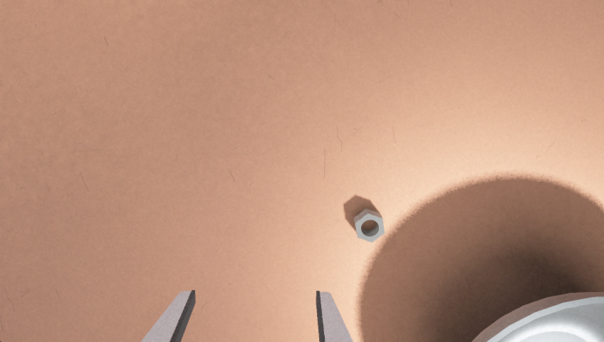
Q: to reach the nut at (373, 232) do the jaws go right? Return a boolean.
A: True
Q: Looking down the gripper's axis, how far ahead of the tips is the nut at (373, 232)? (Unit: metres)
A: 0.087 m
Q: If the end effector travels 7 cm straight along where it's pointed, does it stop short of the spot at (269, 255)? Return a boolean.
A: True
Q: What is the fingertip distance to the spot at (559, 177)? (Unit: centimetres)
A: 16.2 cm
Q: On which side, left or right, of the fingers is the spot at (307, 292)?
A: Right
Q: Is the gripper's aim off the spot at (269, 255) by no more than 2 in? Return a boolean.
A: True
